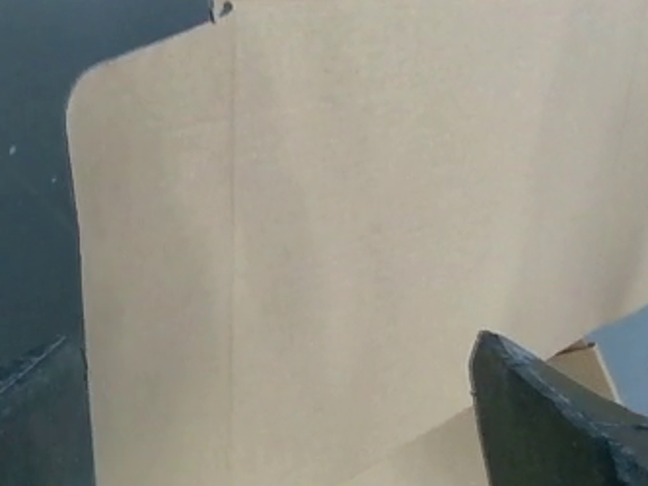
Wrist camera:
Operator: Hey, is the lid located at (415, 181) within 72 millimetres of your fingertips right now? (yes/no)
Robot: No
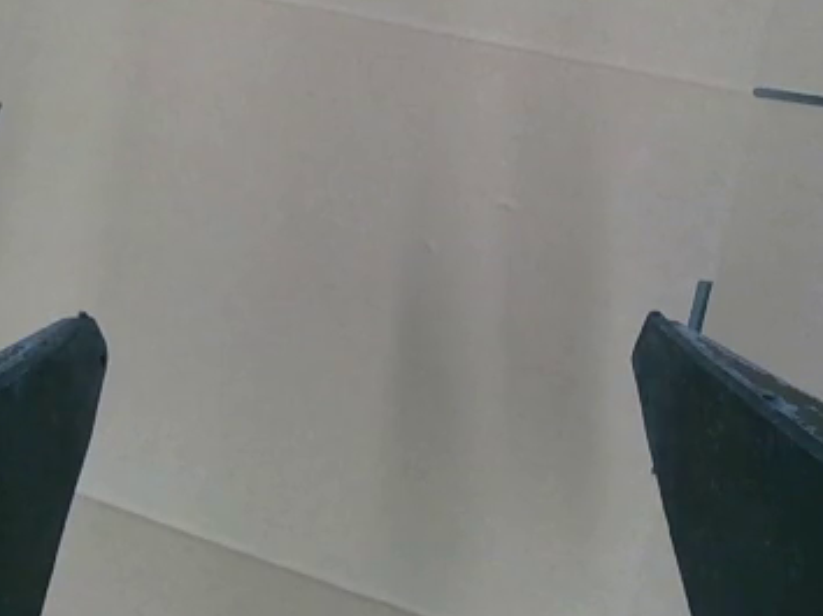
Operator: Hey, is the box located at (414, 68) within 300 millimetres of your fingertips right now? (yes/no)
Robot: Yes
